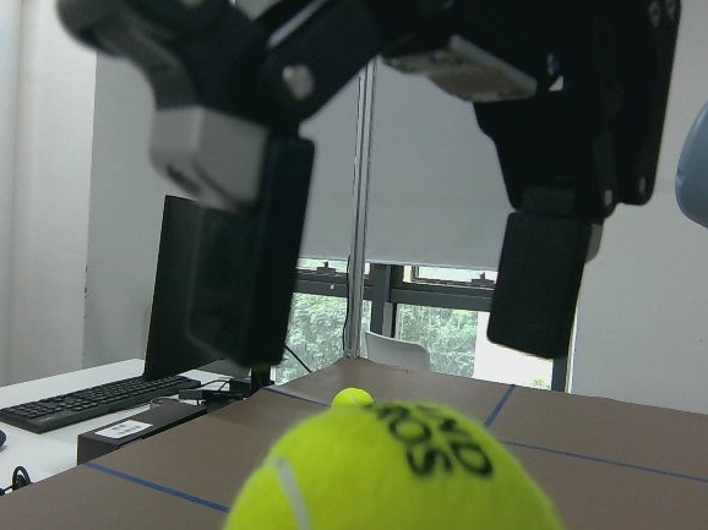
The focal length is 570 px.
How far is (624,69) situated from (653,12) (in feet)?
0.045

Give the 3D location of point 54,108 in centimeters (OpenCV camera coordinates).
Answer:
(-113.4, -59.4, 212.9)

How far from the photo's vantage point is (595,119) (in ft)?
0.457

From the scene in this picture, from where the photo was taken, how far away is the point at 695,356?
6.855 ft

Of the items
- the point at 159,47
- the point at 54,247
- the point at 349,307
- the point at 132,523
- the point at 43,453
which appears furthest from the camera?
the point at 54,247

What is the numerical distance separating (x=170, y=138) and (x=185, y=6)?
0.020m

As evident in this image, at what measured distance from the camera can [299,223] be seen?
3.96 inches

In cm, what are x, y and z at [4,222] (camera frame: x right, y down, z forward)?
(-134.9, -16.6, 215.8)

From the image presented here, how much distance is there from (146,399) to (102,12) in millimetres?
1280

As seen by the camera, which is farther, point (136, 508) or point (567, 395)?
point (567, 395)

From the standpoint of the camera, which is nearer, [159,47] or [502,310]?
[159,47]

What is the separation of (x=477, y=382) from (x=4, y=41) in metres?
2.079

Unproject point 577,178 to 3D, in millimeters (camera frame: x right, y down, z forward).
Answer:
(57, -22, 147)

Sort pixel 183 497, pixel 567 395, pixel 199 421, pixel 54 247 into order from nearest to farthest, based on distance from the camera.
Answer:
pixel 183 497 < pixel 199 421 < pixel 567 395 < pixel 54 247

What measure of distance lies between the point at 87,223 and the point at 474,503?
2245 millimetres

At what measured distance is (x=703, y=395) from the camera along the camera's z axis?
6.820 ft

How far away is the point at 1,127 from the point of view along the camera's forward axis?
210.8cm

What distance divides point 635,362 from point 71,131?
7.501 ft

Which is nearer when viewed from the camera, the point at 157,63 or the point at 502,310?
the point at 157,63

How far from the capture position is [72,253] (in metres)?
2.120

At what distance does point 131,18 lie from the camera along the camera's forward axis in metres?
0.083

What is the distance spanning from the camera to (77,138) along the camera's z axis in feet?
6.890

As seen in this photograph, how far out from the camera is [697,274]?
6.868 feet
